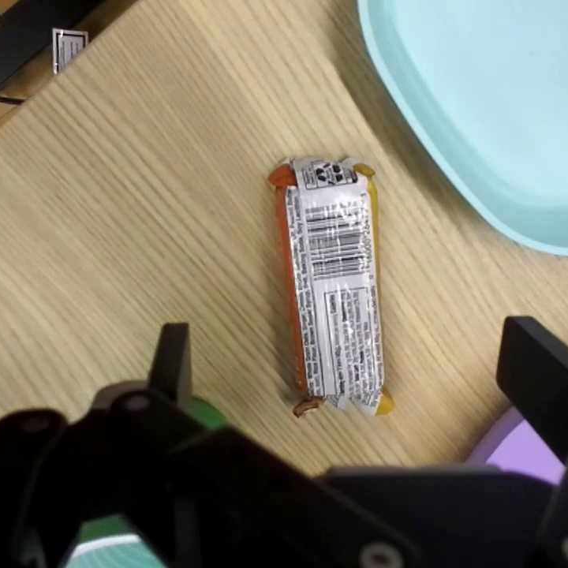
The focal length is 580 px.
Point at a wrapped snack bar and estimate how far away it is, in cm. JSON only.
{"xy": [339, 292], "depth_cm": 25.1}
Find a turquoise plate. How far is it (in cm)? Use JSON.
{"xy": [556, 103], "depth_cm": 25.2}
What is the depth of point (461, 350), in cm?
28.7
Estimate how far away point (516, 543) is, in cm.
7.8
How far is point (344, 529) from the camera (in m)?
0.07
